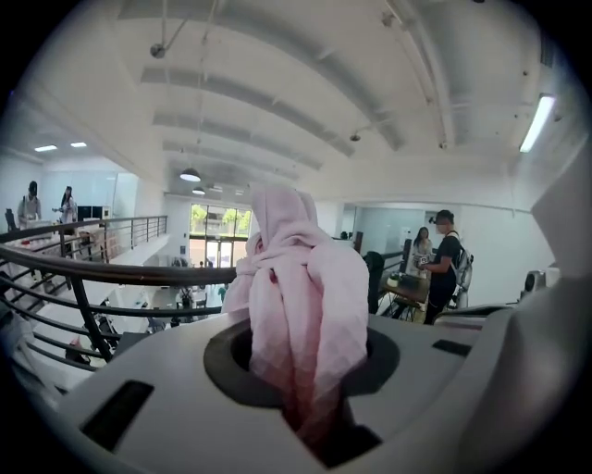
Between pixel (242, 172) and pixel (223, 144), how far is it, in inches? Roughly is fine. 71 inches
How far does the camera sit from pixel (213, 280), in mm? 579 millimetres
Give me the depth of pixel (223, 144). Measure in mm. 3689 millimetres
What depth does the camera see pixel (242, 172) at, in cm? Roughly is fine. 549 centimetres
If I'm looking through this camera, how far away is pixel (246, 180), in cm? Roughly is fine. 596 centimetres
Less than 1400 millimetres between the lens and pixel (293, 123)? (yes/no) No
